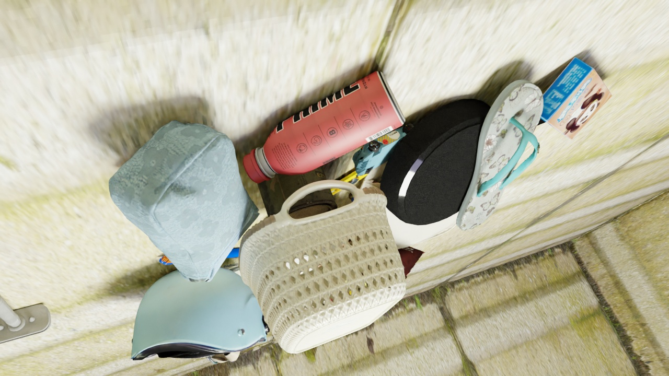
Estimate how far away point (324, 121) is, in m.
0.482
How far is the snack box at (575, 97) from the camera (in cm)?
69.5
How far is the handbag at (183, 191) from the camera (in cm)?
49.5
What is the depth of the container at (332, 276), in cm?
59.4
